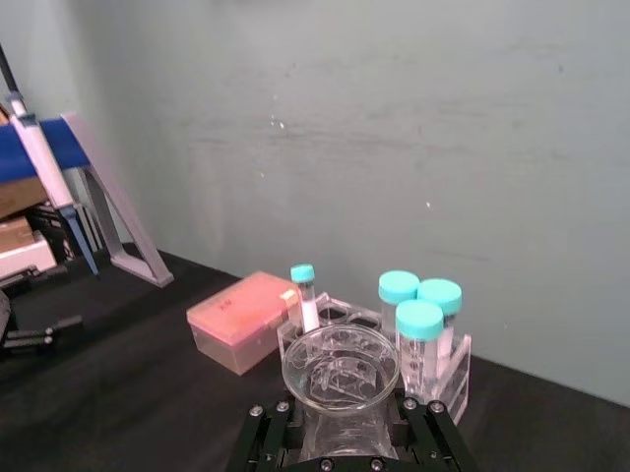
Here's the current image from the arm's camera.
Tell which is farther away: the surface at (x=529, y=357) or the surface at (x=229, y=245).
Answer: The surface at (x=229, y=245).
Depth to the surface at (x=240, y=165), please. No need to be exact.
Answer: ~94 centimeters.
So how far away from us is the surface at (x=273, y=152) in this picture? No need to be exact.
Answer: ~86 centimeters.
